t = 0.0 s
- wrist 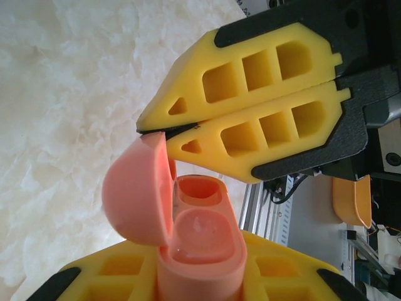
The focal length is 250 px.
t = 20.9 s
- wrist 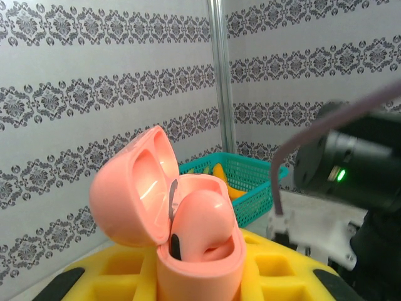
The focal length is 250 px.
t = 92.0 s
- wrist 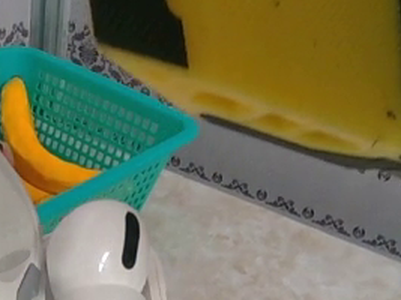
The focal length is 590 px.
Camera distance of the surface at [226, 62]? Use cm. 9.8 centimeters
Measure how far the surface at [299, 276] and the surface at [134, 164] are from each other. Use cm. 19.8 centimeters
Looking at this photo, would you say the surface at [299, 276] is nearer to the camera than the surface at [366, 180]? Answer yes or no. yes
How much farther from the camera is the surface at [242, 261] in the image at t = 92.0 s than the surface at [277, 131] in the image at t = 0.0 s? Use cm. 48.9 centimeters
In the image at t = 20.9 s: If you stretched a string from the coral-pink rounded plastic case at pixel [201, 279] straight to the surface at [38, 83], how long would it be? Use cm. 52.3 centimeters
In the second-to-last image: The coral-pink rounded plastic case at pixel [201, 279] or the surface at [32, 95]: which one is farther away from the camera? the surface at [32, 95]
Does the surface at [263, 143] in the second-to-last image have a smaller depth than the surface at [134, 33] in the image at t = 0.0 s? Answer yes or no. no
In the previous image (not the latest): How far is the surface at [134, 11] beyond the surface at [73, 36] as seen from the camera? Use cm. 8.7 centimeters
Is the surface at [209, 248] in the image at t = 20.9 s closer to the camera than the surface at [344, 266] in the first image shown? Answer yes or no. yes
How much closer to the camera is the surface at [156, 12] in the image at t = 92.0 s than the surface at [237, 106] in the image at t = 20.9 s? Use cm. 72.3 centimeters
